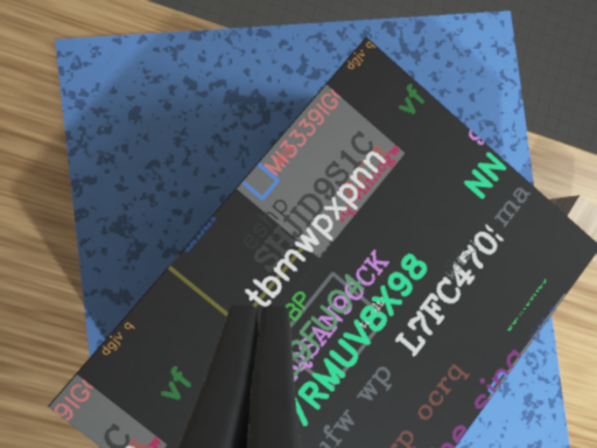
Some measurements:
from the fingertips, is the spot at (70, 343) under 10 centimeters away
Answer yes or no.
no
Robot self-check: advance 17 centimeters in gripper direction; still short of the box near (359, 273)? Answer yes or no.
no
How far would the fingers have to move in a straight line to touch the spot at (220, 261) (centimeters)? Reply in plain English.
9.3 centimeters, roughly.
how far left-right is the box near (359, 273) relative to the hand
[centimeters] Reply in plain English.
3.7 centimeters to the right, roughly.
